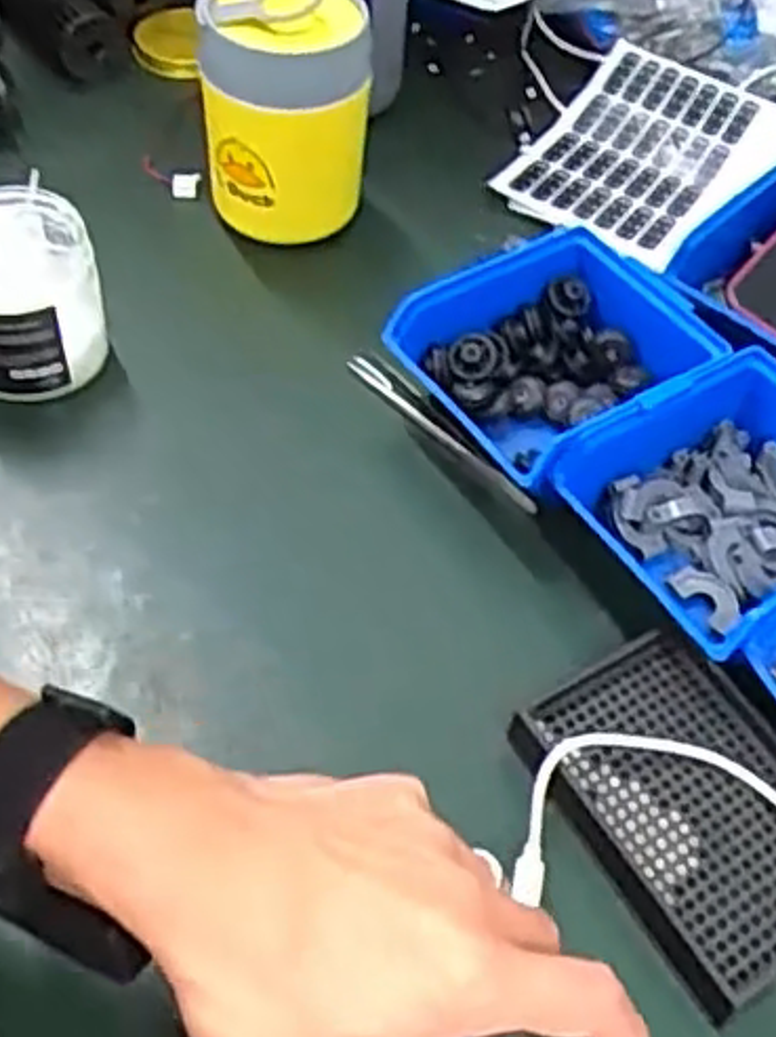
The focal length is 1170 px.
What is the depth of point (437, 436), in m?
0.605
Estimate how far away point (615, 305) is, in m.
0.569
